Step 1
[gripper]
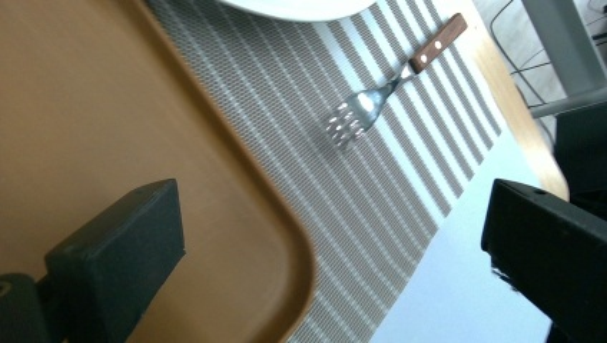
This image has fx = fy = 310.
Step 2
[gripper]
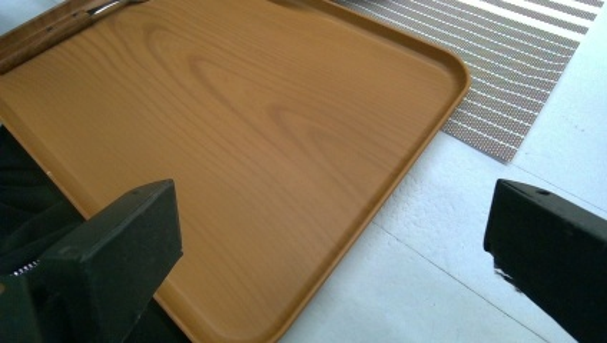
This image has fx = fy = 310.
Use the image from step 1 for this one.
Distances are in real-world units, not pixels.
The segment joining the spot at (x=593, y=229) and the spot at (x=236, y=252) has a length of 12.1 centimetres.
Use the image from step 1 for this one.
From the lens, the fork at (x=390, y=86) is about 21.0 centimetres away.
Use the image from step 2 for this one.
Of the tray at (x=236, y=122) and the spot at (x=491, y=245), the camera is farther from the tray at (x=236, y=122).
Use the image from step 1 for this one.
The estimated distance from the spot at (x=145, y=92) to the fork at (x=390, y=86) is 15.1 centimetres.
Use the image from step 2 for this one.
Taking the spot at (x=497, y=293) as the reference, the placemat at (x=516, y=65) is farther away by 8.2 centimetres.
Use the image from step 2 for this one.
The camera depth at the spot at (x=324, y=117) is 23.1 centimetres.
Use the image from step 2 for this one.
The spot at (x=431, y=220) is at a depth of 19.1 centimetres.
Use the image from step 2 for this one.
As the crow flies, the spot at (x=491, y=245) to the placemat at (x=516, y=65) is 22.8 centimetres.
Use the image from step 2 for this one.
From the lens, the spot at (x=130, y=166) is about 22.4 centimetres away.
